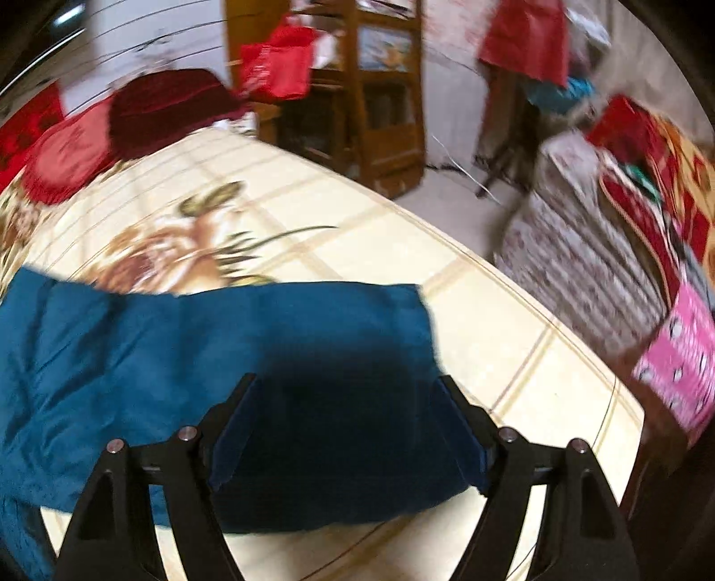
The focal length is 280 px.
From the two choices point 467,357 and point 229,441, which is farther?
point 467,357

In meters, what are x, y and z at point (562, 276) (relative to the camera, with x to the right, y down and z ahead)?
(0.539, -0.072, 0.519)

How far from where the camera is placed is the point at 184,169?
334mm

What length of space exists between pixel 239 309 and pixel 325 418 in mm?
80

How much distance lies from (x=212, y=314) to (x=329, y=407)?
0.089 meters

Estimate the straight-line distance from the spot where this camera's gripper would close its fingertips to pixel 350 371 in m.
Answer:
0.007

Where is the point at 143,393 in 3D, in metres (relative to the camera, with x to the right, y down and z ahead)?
(-0.118, 0.051, 0.122)

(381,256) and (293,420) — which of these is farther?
(381,256)

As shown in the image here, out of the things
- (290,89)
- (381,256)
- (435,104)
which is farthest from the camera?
(435,104)

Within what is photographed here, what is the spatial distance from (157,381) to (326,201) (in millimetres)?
220

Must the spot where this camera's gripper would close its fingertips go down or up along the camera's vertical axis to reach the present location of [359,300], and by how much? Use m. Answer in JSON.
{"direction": "up", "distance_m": 0.039}

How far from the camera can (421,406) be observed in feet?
0.425

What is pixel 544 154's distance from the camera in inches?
15.84

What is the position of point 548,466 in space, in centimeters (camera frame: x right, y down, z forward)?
(6.2, 4.9, 5.5)

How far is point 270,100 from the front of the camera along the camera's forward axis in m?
0.655

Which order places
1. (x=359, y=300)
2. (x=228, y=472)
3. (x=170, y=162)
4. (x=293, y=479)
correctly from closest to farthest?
(x=228, y=472)
(x=293, y=479)
(x=359, y=300)
(x=170, y=162)

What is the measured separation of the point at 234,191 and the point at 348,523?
32.6 centimetres

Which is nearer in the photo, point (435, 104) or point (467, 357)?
point (467, 357)

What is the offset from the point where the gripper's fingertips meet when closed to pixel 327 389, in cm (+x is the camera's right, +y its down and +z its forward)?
(-1.0, 0.5, 0.2)

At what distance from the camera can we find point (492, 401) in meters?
0.148

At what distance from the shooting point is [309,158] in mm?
939

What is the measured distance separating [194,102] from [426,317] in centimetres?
93.2

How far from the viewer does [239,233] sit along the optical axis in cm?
23.4

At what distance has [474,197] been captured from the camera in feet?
3.595

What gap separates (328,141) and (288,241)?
29.98 inches

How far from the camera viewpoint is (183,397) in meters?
0.128

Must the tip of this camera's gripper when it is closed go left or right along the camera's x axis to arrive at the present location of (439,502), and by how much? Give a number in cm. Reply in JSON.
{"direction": "right", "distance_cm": 4.8}
